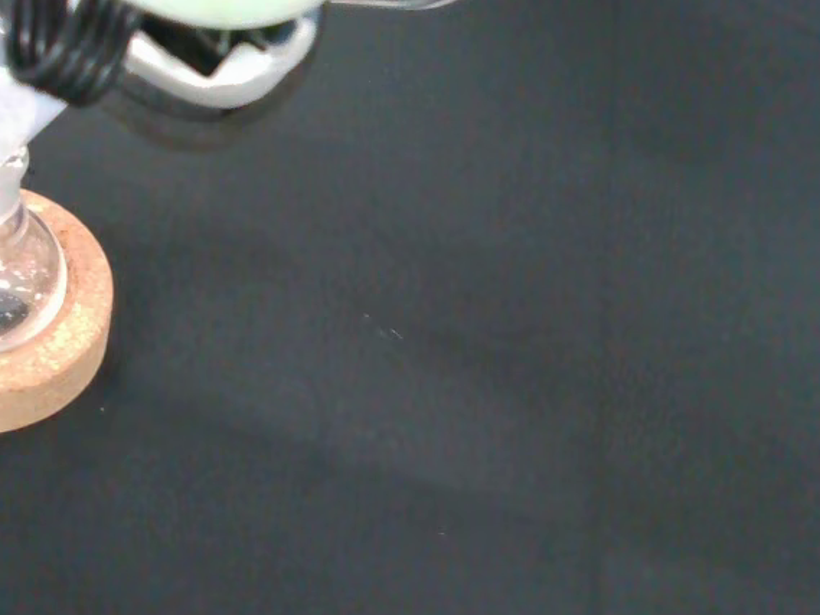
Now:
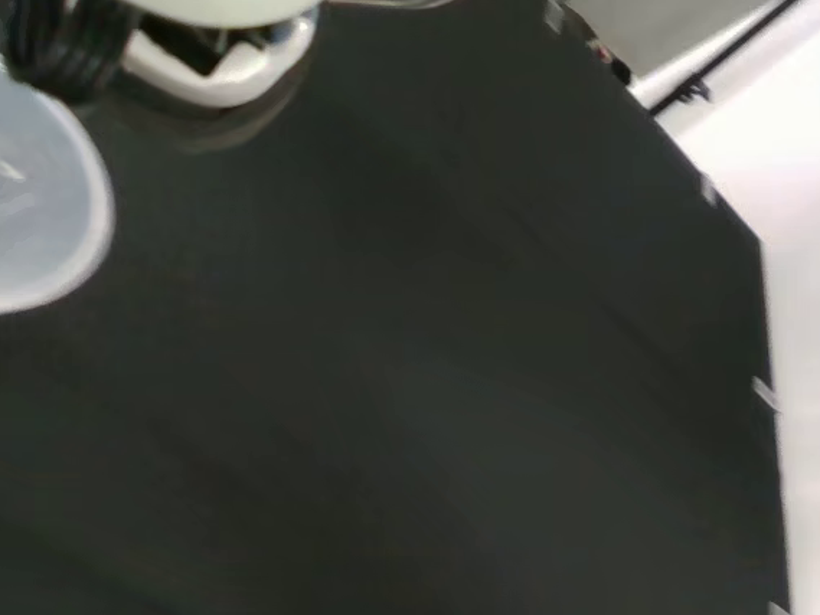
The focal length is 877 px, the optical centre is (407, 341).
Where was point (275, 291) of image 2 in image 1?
[459, 132]
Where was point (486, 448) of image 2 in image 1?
[764, 251]
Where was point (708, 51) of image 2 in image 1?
out of view
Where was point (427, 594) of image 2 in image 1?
[738, 425]
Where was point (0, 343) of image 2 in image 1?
[178, 246]
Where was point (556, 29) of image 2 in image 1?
out of view
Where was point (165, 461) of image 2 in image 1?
[385, 333]
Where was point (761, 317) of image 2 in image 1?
out of view
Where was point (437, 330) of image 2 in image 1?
[662, 133]
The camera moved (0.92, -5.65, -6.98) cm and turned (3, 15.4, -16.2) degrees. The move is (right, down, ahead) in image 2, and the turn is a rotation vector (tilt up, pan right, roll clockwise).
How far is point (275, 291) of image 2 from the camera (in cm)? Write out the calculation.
Same point in image 1: (459, 132)
Lens distortion: small
Without the rotation = (459, 132) rotated by (-3, -15.4, 16.2) degrees = (275, 167)
Disparity in y = 167 - 291 = -124 px
Pixels from centre = 167 - 341 = -174 px
Depth = (focal length * move down - pixels from centre * move ahead) / disparity = (877 * (-5.65) - (-174) * (-6.98)) / (-124) = (-4955.05 - 1214.52) / (-124) = -6169.57 / (-124) = 49.8 cm
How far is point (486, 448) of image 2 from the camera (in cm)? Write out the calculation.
Same point in image 1: (764, 251)
Lens distortion: small
Without the rotation = (764, 251) rotated by (-3, -15.4, 16.2) degrees = (517, 365)
Disparity in y = 365 - 448 = -83 px
Pixels from centre = 365 - 341 = 24 px
Depth = (focal length * move down - pixels from centre * move ahead) / disparity = (877 * (-5.65) - 24 * (-6.98)) / (-83) = (-4955.05 - (-167.52)) / (-83) = -4787.53 / (-83) = 57.7 cm
